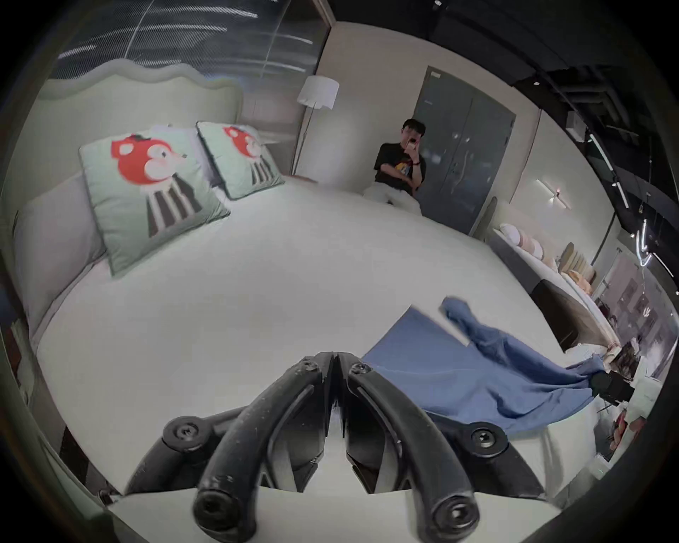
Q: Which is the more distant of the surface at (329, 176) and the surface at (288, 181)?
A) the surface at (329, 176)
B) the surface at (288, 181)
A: A)
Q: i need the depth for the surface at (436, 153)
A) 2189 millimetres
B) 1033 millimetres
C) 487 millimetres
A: A)
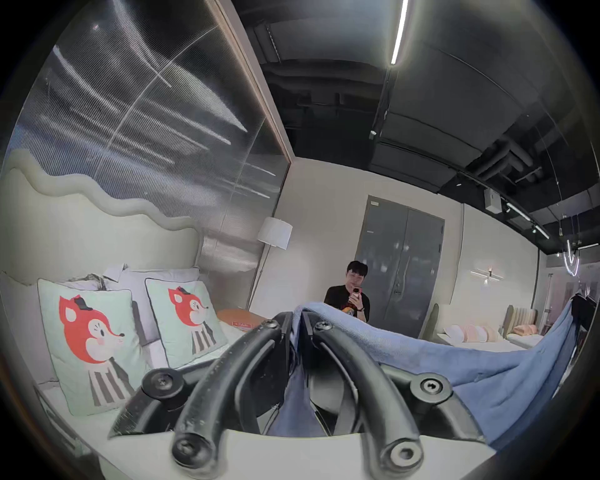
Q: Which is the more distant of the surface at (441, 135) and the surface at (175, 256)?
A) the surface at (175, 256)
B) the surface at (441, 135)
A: B)
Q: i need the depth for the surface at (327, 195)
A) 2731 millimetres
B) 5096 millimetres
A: A)
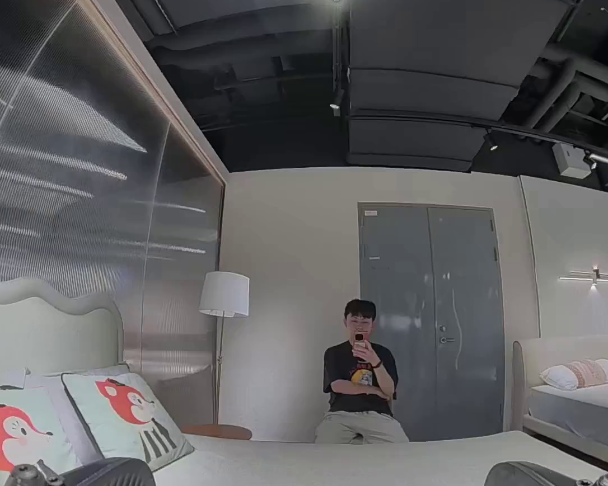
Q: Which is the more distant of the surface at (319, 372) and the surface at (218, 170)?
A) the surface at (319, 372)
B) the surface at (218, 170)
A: B)
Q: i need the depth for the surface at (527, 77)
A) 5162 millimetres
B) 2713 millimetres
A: B)
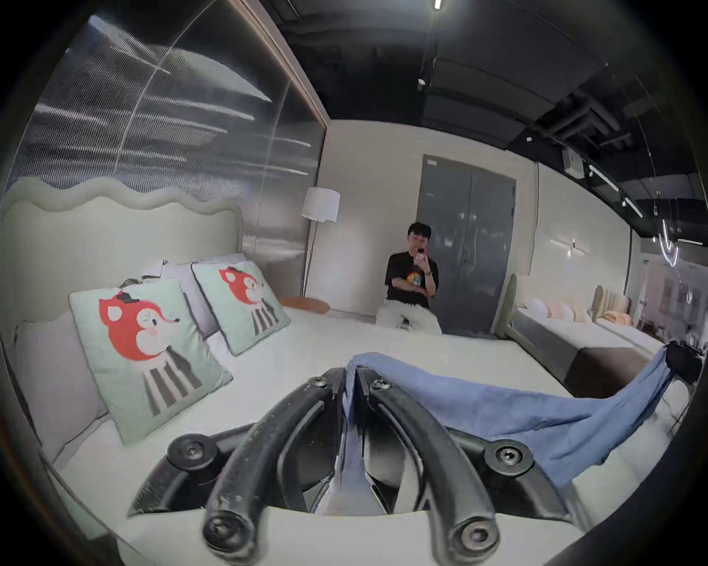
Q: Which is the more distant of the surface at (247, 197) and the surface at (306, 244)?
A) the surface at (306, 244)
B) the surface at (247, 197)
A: A)
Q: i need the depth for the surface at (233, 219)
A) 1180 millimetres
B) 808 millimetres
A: A)
